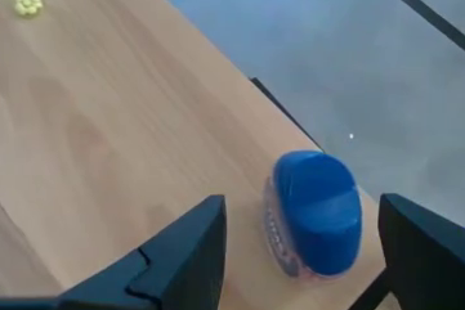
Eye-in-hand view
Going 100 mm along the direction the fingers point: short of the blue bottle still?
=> no
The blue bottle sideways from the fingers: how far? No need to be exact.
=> 11 mm to the right or so.
